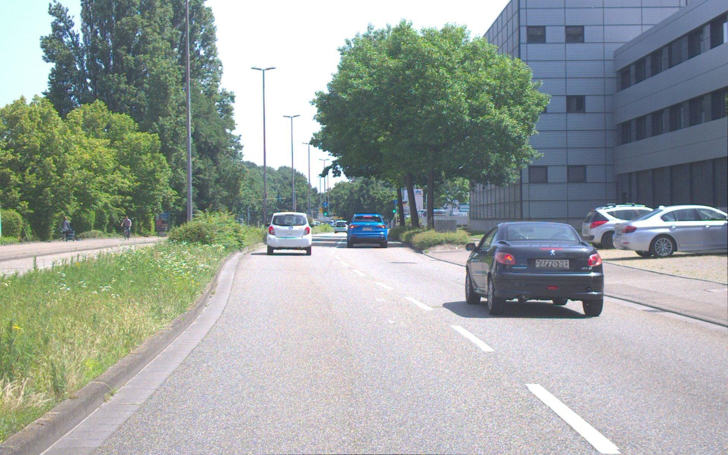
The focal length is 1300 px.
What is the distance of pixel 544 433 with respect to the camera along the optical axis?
353 inches

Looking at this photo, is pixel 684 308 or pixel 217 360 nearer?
pixel 217 360

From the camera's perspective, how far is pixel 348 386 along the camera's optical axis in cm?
1143

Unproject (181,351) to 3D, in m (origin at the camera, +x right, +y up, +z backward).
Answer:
(-1.98, -1.41, -14.32)

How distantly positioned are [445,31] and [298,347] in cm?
5458

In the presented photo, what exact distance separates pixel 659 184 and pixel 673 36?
872cm

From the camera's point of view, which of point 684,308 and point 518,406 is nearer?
point 518,406

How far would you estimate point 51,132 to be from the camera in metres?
78.3

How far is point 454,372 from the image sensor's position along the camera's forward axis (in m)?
12.6

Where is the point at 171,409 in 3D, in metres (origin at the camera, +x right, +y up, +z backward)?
(-1.46, -1.43, -10.03)

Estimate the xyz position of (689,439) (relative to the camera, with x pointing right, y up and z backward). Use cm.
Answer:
(226, -148, -893)

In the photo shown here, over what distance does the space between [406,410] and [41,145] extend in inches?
2708

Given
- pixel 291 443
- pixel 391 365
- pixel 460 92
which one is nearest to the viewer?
pixel 291 443

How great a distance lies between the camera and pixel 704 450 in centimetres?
846

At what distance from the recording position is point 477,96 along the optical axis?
6266 centimetres

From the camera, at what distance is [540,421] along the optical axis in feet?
31.4

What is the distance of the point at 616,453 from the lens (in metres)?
8.38

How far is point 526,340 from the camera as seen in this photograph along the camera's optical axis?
51.7 feet

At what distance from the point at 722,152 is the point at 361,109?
17.5 meters

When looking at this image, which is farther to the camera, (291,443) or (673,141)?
(673,141)

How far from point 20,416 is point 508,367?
5852mm

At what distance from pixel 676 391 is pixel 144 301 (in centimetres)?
839

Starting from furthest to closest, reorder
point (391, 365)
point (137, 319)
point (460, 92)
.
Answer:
point (460, 92)
point (137, 319)
point (391, 365)
